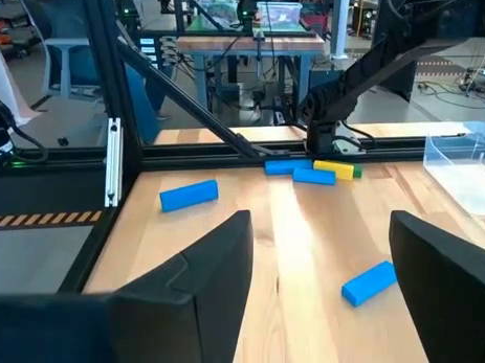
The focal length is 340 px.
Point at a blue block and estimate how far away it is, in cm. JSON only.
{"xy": [181, 197], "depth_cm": 53.4}
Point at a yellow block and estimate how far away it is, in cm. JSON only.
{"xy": [343, 169], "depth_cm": 62.4}
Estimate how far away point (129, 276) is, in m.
0.422
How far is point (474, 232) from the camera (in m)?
0.508
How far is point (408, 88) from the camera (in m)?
3.460
